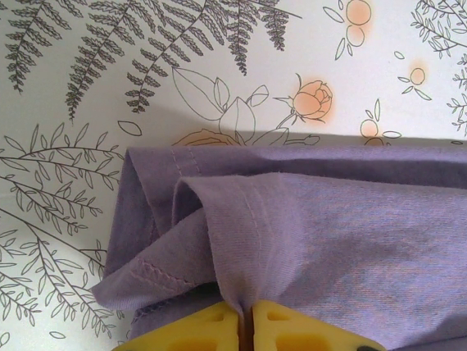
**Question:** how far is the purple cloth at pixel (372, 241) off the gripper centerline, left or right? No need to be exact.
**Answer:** 5 centimeters right

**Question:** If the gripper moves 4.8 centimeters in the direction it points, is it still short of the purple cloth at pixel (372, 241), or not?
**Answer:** nope

